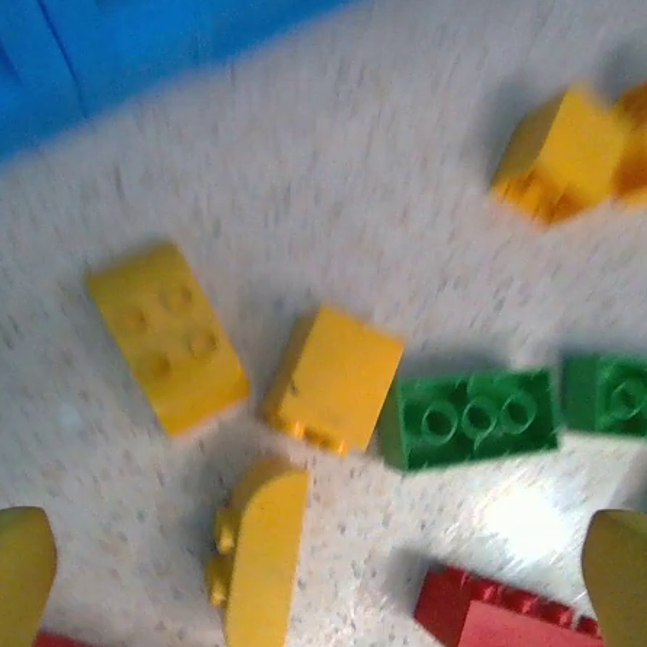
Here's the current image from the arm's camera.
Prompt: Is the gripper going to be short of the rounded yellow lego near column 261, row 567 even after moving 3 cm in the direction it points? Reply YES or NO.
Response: YES

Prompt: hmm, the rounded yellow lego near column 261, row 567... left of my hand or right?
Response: left

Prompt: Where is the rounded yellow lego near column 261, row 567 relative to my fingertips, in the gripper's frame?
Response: 1.6 cm left, 6.7 cm down, 5.1 cm forward

